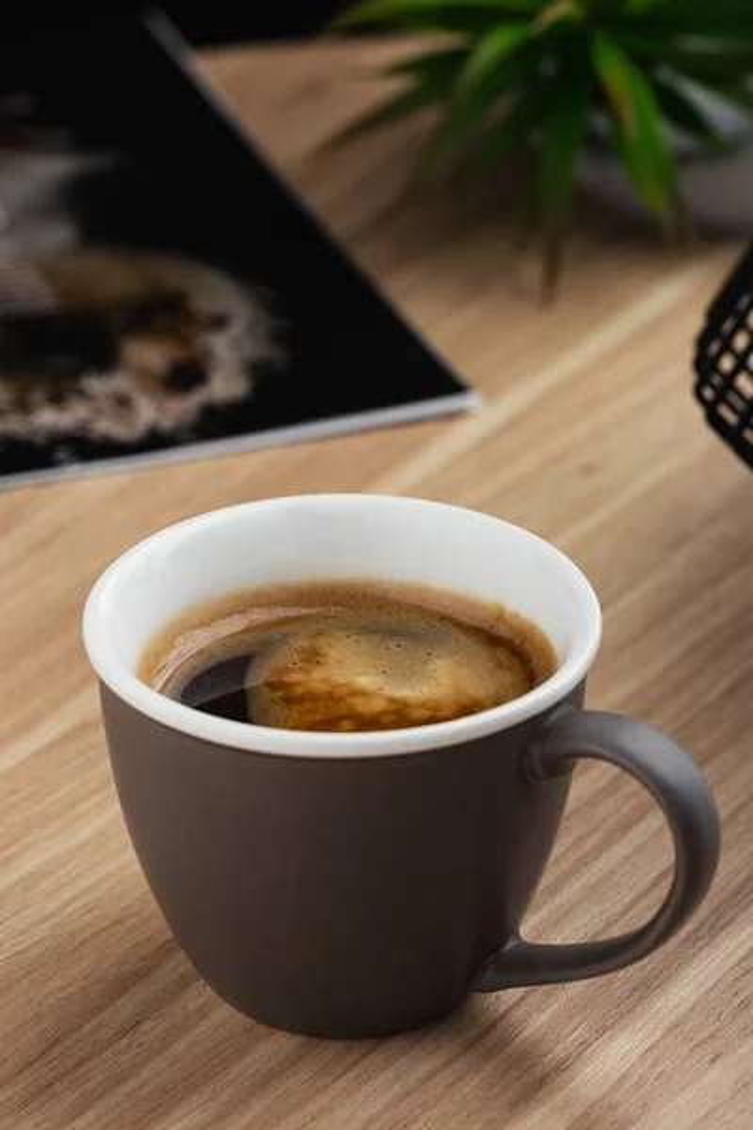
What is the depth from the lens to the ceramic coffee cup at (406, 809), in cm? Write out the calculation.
Edge pixels: (115, 790), (710, 790)
Actual span parallel to the image plane ~ 10.4 cm
Apparent span = 710 - 115 = 595 px
Focal length ~ 2830 px
Depth = focal length * actual span / apparent span = 2830 * 10.4 / 595 = 49.5 cm
